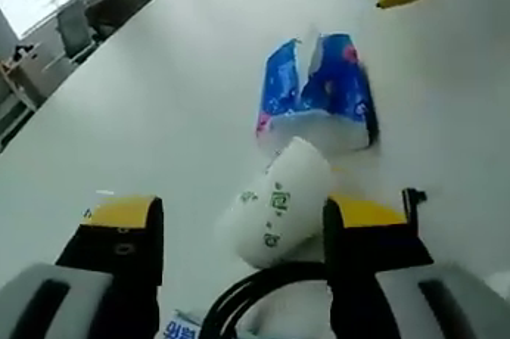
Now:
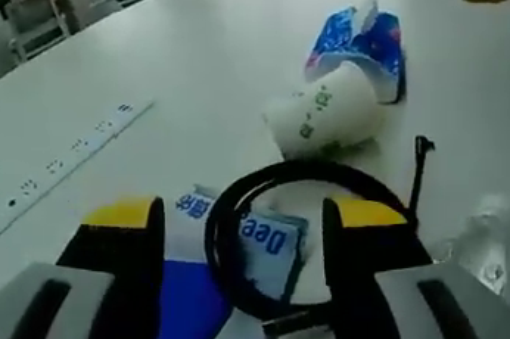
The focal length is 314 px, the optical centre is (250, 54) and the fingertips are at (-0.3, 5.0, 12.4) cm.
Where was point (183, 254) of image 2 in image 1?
out of view
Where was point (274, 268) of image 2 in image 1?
out of view
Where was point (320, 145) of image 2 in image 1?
[293, 244]
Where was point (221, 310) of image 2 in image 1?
out of view
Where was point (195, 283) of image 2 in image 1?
out of view
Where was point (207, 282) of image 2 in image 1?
out of view
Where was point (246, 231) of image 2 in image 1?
out of view
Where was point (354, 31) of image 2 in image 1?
[301, 79]
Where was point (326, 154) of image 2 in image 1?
[303, 248]
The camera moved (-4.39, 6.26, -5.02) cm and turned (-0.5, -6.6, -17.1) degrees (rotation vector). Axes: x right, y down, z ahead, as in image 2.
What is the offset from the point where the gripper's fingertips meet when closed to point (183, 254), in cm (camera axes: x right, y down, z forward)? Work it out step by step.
Match in image 1: out of view, so can't triangulate
Depth by eye: about 16.7 cm
Right of the camera: about -4.2 cm
Down from the camera: about 12.7 cm
Offset = (right, down, depth) - fingertips = (-4.2, 12.7, 16.7) - (-0.3, 5.0, 12.4) = (-3.9, 7.7, 4.3) cm
Is that point where the fingertips would close? no
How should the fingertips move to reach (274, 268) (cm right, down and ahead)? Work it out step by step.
Match in image 1: out of view, so can't triangulate
Depth by eye: about 15.4 cm
Right of the camera: about 1.5 cm
Down from the camera: about 12.7 cm
Offset = (right, down, depth) - fingertips = (1.5, 12.7, 15.4) - (-0.3, 5.0, 12.4) = (1.8, 7.7, 3.0) cm
Is that point where the fingertips would close? no
